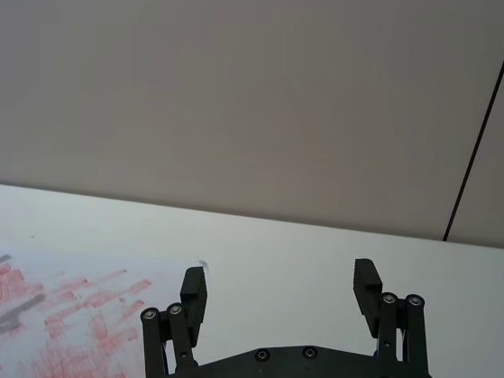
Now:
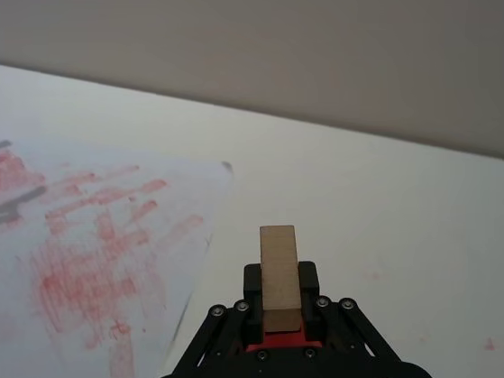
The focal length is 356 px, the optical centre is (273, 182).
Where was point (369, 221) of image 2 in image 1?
[324, 303]
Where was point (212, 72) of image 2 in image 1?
[187, 183]
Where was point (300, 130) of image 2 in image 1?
[264, 227]
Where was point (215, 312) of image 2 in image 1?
on the gripper
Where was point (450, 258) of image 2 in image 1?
hidden
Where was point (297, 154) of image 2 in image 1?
[262, 249]
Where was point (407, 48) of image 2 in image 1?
[341, 159]
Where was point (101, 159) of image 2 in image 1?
[93, 265]
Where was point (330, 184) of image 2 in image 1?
[291, 273]
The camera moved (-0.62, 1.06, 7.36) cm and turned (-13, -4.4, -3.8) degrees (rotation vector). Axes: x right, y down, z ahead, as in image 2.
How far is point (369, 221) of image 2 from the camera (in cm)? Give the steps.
Match in image 1: (324, 303)
Lens distortion: small
Corrected for the turn = (324, 303) rotated by (13, 4.4, 3.8) degrees = (344, 223)
Parallax in x = 344 - 369 = -25 px
Pixels from centre = 344 - 273 = 71 px
Depth = (focal length * move right - pixels from centre * move ahead) / parallax = (356 * (-0.62) - 71 * 7.36) / (-25) = (-220.72 - 522.56) / (-25) = -743.28 / (-25) = 29.7 cm
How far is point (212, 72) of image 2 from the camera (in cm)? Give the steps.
Match in image 1: (187, 183)
Lens distortion: small
Corrected for the turn = (187, 183) rotated by (13, 4.4, 3.8) degrees = (216, 97)
Parallax in y = 97 - 72 = 25 px
Pixels from centre = 97 - 182 = -85 px
Depth = (focal length * move down - pixels from centre * move ahead) / parallax = (356 * 1.06 - (-85) * 7.36) / 25 = (377.36 - (-625.6)) / 25 = 1002.96 / 25 = 40.1 cm
